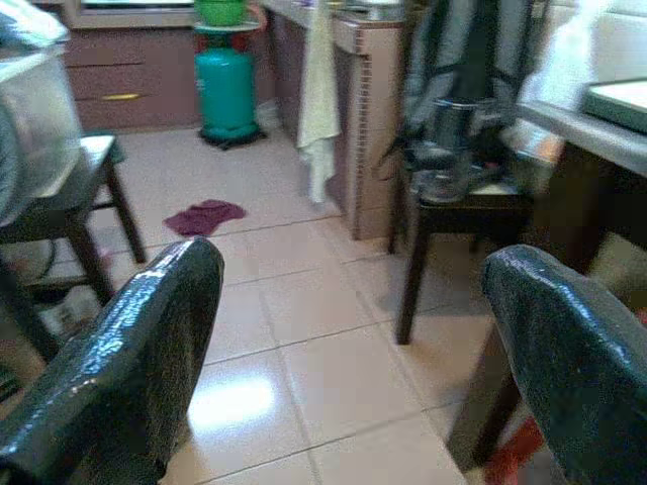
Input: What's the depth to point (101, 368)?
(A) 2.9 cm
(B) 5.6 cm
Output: B
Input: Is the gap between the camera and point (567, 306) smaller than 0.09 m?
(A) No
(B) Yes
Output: B
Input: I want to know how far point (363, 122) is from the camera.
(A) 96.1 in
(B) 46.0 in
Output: B
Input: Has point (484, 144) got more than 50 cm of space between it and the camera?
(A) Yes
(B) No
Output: A
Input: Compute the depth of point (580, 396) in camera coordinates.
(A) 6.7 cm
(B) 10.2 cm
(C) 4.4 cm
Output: A
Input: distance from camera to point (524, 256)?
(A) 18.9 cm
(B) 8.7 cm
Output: B
